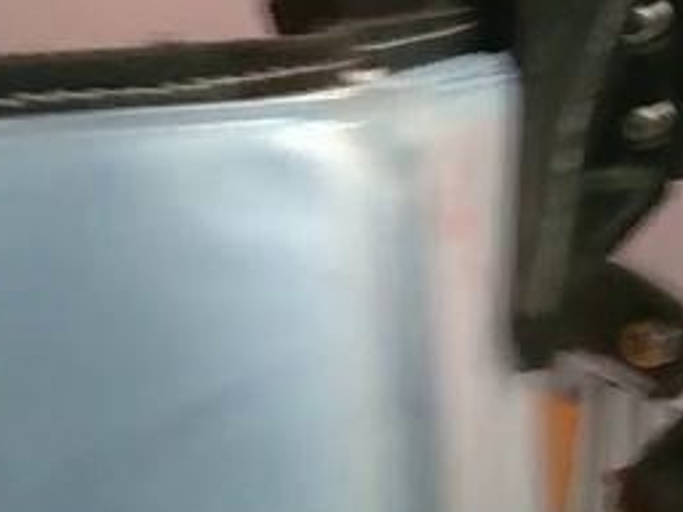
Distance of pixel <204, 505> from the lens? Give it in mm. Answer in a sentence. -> I'd estimate 96 mm.
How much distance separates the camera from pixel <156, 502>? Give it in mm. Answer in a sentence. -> The depth is 94 mm.
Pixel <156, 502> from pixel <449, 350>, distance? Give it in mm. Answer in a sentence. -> They're about 44 mm apart.
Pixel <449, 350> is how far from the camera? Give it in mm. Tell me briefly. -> 124 mm or so.
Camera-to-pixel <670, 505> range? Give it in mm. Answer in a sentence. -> The depth is 467 mm.
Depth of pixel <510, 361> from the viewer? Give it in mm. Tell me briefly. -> Approximately 148 mm.
